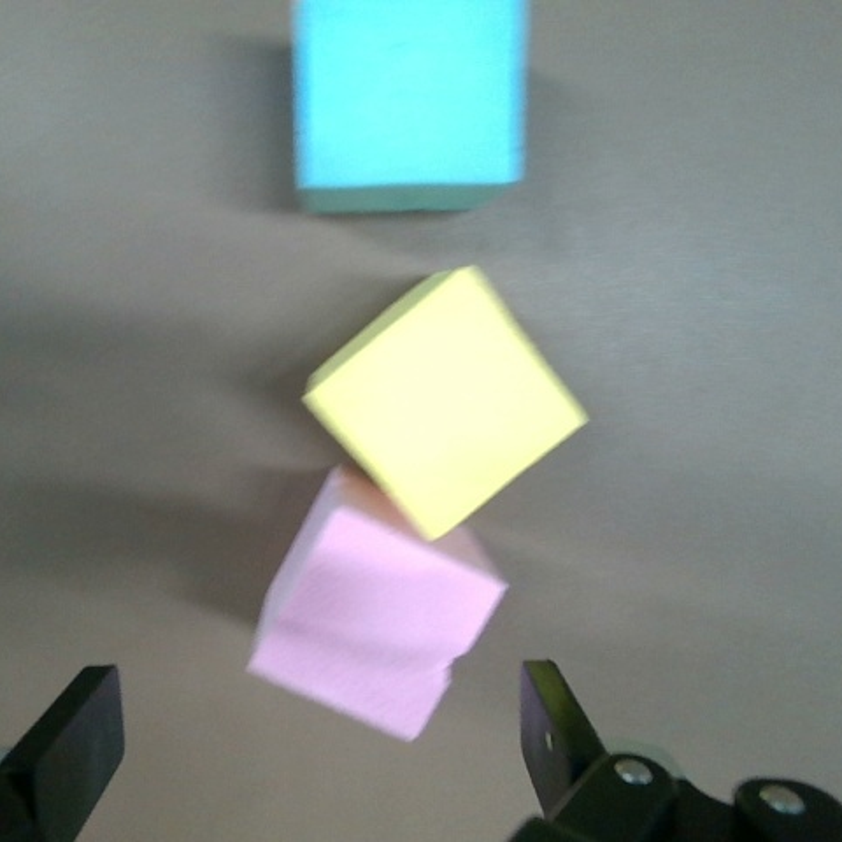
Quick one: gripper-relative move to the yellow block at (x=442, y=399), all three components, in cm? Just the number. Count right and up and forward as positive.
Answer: 3.3, 6.3, 4.1
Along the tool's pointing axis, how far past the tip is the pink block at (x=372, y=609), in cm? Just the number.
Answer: 4.7
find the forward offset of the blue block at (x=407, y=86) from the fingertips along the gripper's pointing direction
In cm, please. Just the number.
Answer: 4.1
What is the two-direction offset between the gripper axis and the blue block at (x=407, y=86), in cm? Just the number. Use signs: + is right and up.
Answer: 2.2, 14.9
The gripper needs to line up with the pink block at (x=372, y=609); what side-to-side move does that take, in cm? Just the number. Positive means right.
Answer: 1.3
